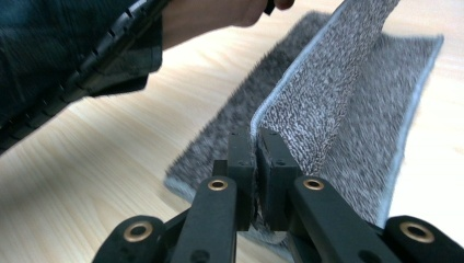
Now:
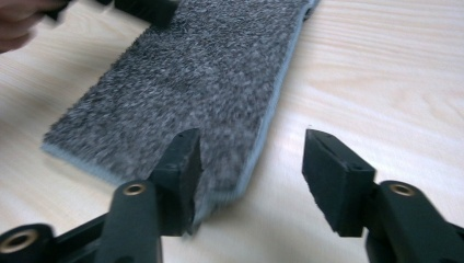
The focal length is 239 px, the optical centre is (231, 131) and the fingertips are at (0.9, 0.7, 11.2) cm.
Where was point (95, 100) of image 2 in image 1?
[217, 135]
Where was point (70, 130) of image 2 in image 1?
[196, 167]
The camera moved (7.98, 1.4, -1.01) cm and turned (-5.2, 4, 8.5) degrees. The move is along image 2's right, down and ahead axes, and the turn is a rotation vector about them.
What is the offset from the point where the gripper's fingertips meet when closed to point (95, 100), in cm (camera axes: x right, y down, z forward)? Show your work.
In image 1: (217, 135)
Lens distortion: small
Without the rotation = (217, 135) rotated by (5.2, -4, -8.5) degrees = (199, 117)
Shift in x = 199 - 95 = 104 px
Pixels from centre = 199 - 231 = -32 px
Depth = (focal length × move right - pixels from centre × move ahead) / shift = (239 × 7.98 - (-32) × (-1.01)) / 104 = (1907.22 - 32.32) / 104 = 1874.9 / 104 = 18.0 cm
Right of the camera = (x - centre x) × depth / focal length = (95 - 231) × 18.0 / 239 = -10.2 cm
Down from the camera = (y - centre y) × depth / focal length = (100 - 131) × 18.0 / 239 = -2.3 cm
From the fingertips = (right, down, depth) - fingertips = (-10.2, -2.3, 18.0) - (0.9, 0.7, 11.2) = (-11.1, -3.0, 6.8) cm
Is that point where the fingertips would close? no
